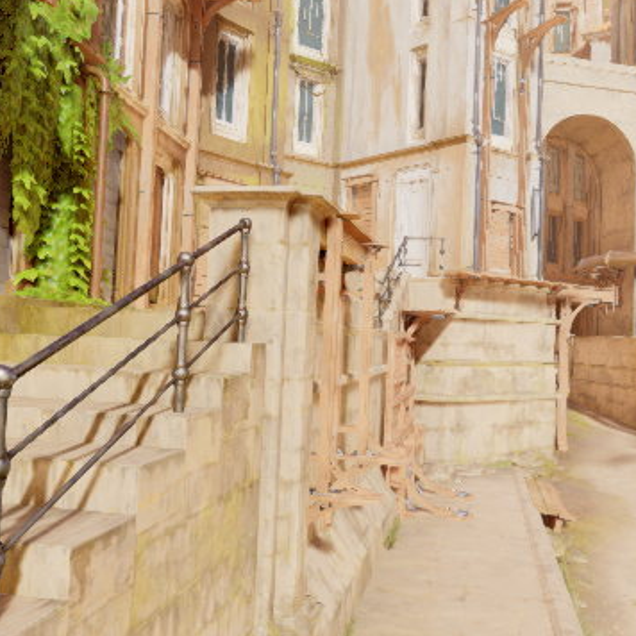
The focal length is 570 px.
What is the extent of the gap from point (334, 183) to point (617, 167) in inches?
440

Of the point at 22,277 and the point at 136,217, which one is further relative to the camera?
the point at 136,217

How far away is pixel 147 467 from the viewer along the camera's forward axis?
3.16 meters

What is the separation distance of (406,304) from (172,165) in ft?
22.2

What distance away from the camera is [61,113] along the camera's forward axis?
1001cm

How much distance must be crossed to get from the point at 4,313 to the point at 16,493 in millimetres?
2616

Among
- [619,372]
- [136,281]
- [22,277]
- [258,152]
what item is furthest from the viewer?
[619,372]

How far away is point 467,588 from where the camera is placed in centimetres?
765

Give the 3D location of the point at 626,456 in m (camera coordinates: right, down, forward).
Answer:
(8.88, 3.99, 15.38)

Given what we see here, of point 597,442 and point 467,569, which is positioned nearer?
point 467,569

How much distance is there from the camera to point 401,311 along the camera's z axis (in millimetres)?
13097

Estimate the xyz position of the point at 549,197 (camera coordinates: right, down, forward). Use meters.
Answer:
(12.59, -6.55, 29.62)

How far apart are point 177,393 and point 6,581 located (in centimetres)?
133

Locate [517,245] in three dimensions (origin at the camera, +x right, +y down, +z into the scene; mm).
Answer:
(6591, -2386, 18107)

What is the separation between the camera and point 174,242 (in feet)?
48.8

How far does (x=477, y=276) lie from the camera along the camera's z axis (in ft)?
45.9

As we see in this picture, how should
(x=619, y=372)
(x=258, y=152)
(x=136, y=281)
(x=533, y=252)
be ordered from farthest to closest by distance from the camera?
(x=619, y=372), (x=533, y=252), (x=258, y=152), (x=136, y=281)

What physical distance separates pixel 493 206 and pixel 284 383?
14676 mm

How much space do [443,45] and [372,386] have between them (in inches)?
531

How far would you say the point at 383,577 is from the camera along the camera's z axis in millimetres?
8055

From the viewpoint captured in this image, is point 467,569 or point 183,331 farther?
point 467,569

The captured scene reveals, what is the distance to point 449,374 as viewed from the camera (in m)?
14.5

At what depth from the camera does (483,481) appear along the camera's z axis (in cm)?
1356
